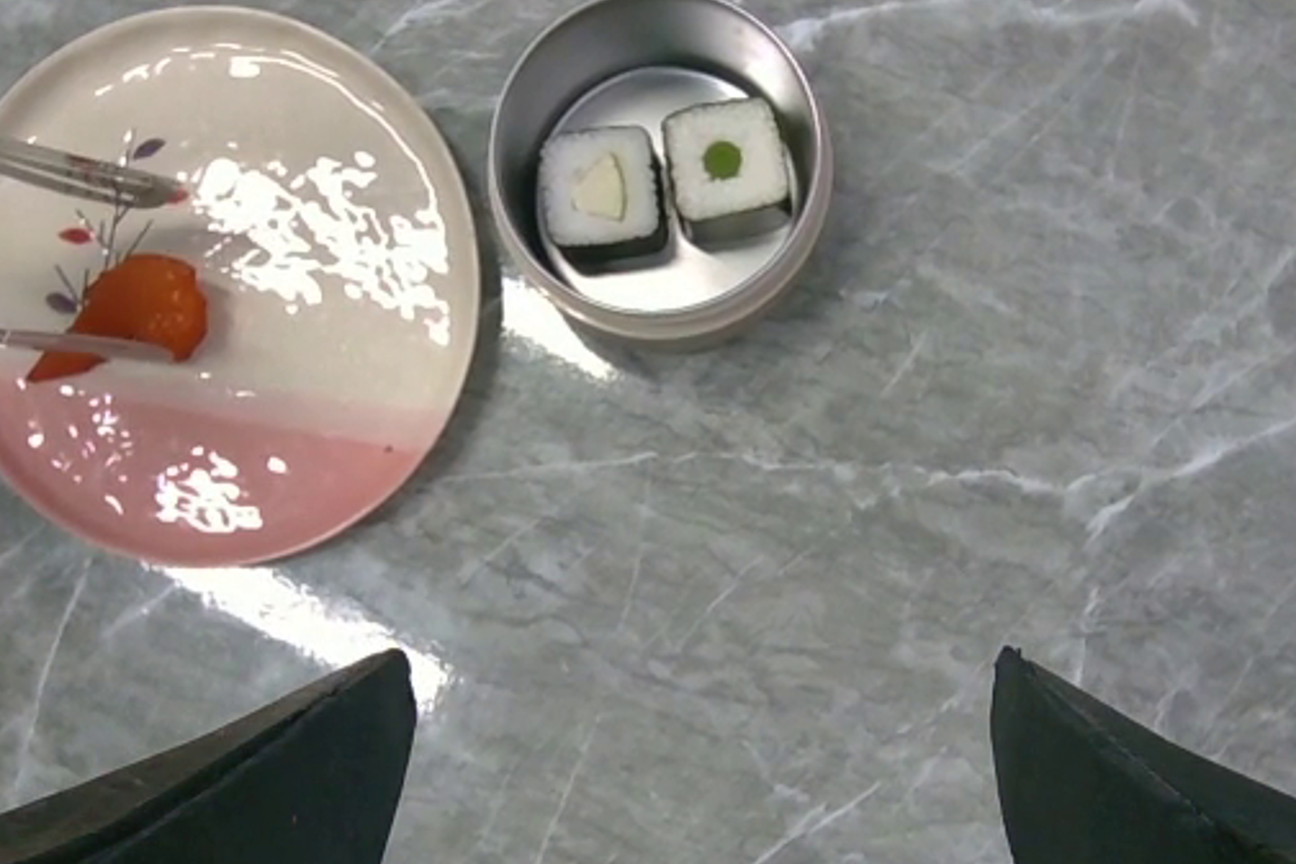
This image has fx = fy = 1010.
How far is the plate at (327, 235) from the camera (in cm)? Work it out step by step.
True size: about 20.8 cm
Edges: (205, 9), (205, 564)
Size in the image = 564 - 9 = 555 px
Depth = focal length * true size / size in the image = 1010 * 20.8 / 555 = 37.9 cm
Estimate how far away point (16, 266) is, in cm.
38.1
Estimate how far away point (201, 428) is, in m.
0.380
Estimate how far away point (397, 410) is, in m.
0.377
